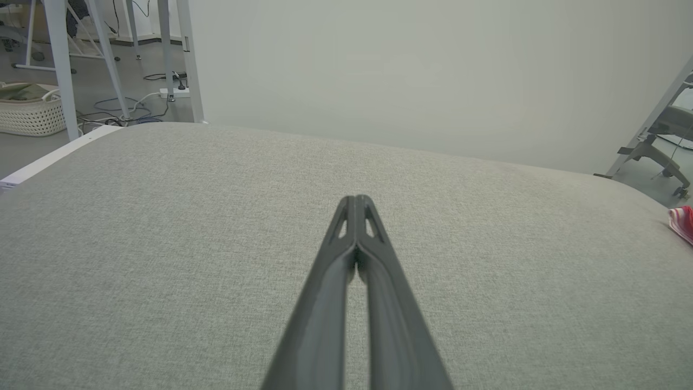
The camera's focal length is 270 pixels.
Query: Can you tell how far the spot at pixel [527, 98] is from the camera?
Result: About 65.4 cm.
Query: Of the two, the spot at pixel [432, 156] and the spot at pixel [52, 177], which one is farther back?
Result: The spot at pixel [432, 156].
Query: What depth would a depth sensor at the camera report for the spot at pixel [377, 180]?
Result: About 37.2 cm.
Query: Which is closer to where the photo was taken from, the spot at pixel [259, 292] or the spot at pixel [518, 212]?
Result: The spot at pixel [259, 292].
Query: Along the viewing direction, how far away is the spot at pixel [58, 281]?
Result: About 19.3 cm.
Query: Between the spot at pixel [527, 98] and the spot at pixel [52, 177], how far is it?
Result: About 90.7 cm.
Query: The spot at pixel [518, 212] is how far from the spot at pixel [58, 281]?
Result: About 49.0 cm.
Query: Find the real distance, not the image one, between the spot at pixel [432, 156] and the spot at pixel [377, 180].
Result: About 17.4 cm.
